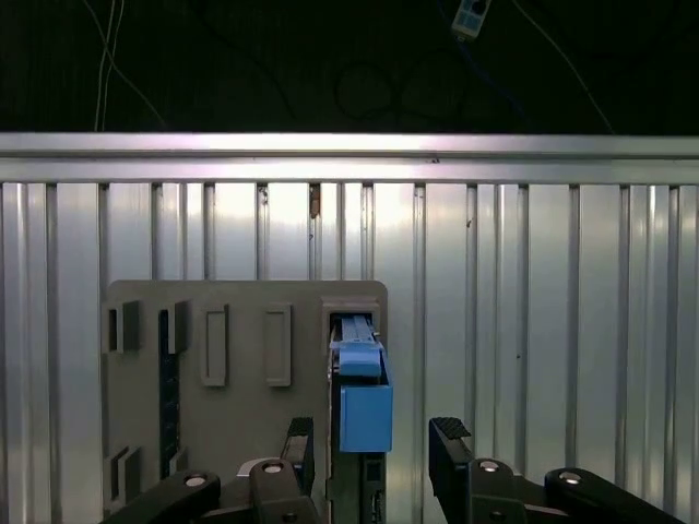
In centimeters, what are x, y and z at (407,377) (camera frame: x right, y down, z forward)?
(4.7, 8.5, 33.3)

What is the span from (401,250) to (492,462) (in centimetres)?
22.5

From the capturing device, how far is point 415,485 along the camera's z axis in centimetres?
33.5

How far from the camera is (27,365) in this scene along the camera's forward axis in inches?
12.92

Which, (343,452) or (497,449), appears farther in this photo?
(497,449)

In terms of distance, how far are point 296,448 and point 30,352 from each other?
30.5cm

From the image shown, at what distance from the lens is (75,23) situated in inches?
44.43

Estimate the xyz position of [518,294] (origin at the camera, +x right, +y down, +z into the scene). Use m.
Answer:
(0.134, 0.021, 0.337)

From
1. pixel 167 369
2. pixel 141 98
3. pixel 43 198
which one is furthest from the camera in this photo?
pixel 141 98

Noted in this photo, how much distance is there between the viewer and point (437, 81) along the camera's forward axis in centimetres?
113.8

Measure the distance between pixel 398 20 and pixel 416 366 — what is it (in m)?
1.081

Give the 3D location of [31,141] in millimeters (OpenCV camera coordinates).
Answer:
(-238, -95, 322)

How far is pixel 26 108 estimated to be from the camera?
112.9cm

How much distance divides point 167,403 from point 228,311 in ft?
0.249

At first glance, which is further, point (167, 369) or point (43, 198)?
point (43, 198)

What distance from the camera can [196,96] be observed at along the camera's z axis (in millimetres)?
1128

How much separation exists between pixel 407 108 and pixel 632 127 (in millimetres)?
613

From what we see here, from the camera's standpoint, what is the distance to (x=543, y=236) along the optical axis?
13.12 inches

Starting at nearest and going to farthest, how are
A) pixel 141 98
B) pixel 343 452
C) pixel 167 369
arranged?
pixel 343 452 < pixel 167 369 < pixel 141 98

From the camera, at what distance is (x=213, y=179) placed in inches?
12.95

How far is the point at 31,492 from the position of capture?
1.084ft

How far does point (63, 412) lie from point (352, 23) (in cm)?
112.1

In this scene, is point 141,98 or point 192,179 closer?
point 192,179
